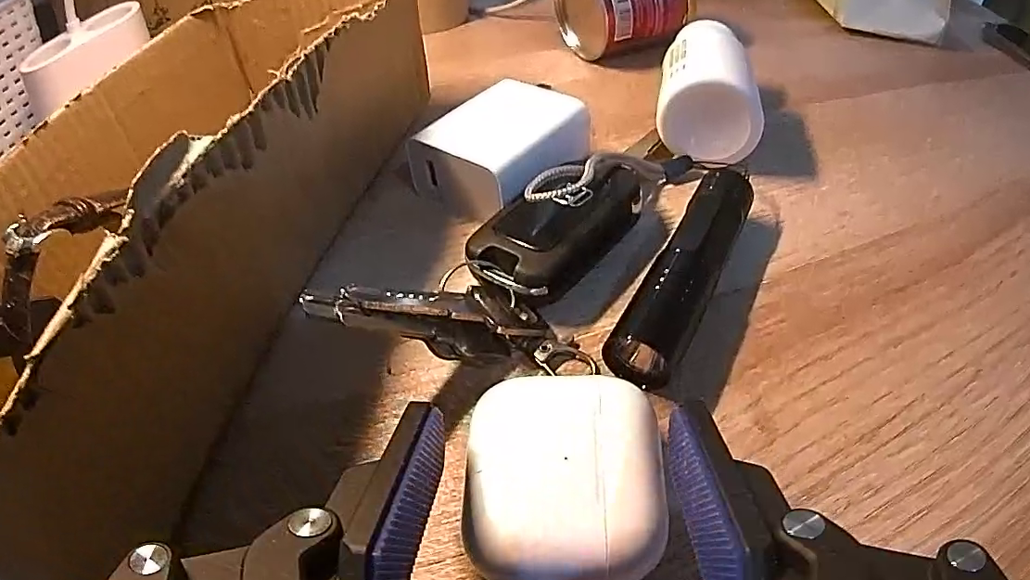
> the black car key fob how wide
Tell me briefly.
About 2.8 centimeters.
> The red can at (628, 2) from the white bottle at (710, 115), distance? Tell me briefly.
The distance is about 10.3 centimeters.
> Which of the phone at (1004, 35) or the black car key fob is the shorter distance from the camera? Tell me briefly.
the black car key fob
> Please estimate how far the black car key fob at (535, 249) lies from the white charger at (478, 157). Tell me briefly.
Close to 4.2 centimeters.
